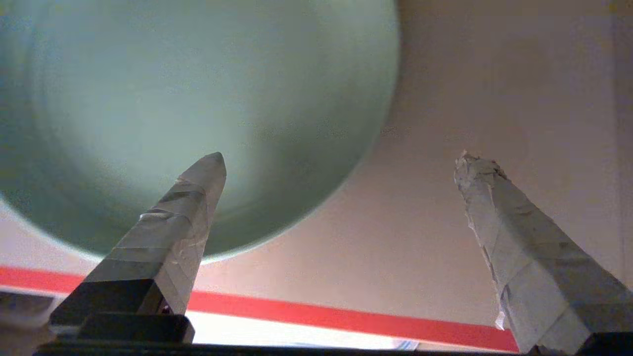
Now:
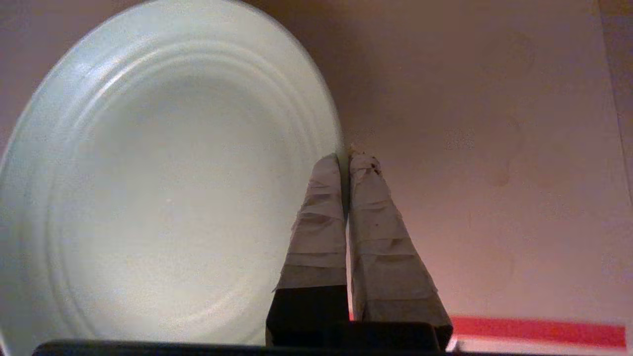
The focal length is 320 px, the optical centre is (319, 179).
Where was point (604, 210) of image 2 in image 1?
[595, 231]
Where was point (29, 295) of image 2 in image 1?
out of view
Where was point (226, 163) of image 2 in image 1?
[216, 138]
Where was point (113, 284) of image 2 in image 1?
[66, 259]
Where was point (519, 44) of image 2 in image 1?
[532, 57]
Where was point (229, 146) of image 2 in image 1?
[221, 119]
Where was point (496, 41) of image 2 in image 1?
[511, 50]
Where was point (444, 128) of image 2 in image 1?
[451, 131]
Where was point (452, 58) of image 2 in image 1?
[466, 60]
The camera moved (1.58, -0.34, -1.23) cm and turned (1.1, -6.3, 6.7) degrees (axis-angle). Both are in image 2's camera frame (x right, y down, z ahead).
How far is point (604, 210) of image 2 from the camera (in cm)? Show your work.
Match in image 1: (595, 231)
Lens distortion: small
With the camera's turn undone = (595, 231) rotated by (-1.1, 6.3, -6.7) degrees = (669, 205)
Disparity in x = 669 − 604 = 65 px
Pixels from centre = 669 − 319 = 350 px
Depth = (focal length × move right − pixels from centre × move ahead) / disparity = (320 × 1.58 − 350 × (-1.23)) / 65 = (505.6 − (-430.5)) / 65 = 936.1 / 65 = 14.4 cm
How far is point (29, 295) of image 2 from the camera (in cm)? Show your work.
Match in image 1: out of view, so can't triangulate
Depth by eye ≈ 17.1 cm
